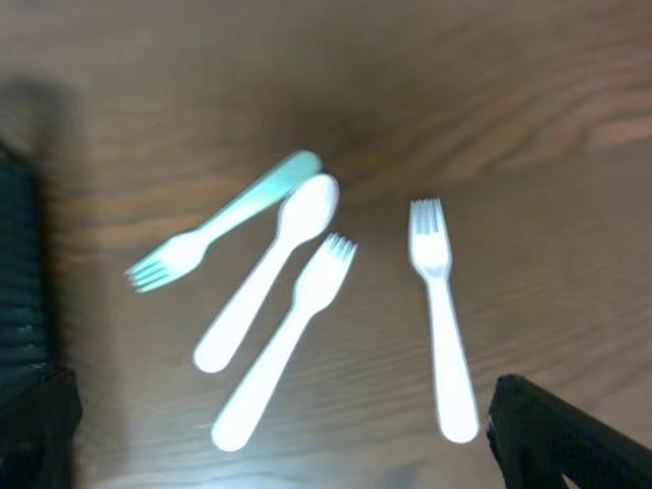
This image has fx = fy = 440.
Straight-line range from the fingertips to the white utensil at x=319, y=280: 0.221 meters.
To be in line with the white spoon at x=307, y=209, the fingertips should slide 0.018 meters right.
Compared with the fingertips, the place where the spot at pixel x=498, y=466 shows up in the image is lower.
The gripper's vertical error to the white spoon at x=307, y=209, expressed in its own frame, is 0.042 meters down.
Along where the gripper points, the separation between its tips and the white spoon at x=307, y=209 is 0.233 meters.
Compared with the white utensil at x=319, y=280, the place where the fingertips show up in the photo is lower.
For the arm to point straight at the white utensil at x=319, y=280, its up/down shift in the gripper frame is 0.084 meters down.
